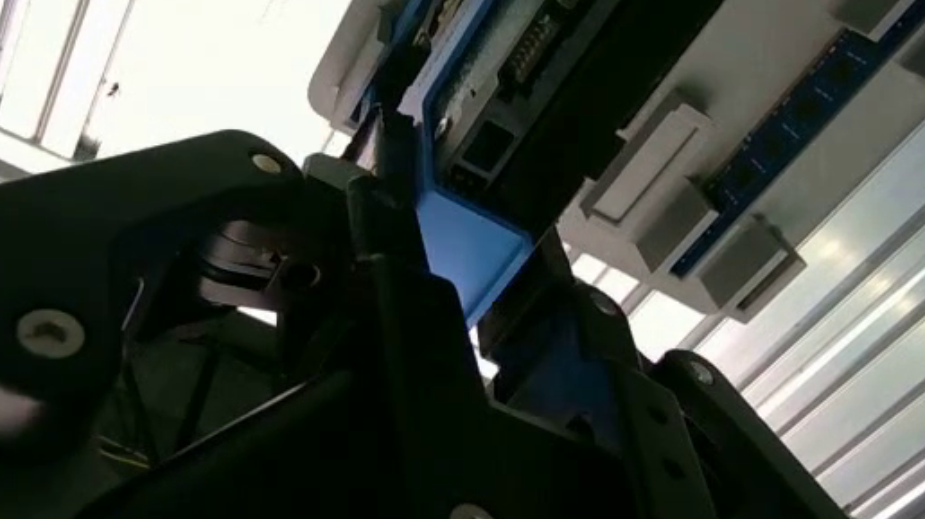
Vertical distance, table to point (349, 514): 21.8 centimetres.
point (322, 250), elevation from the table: 17.1 centimetres.
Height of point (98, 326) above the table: 21.0 centimetres.
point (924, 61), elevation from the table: 1.6 centimetres.
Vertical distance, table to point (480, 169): 15.8 centimetres.
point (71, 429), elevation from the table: 21.8 centimetres.
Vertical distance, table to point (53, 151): 0.0 centimetres.
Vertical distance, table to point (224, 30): 0.0 centimetres.
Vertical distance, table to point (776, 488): 19.6 centimetres.
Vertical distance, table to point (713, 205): 2.1 centimetres.
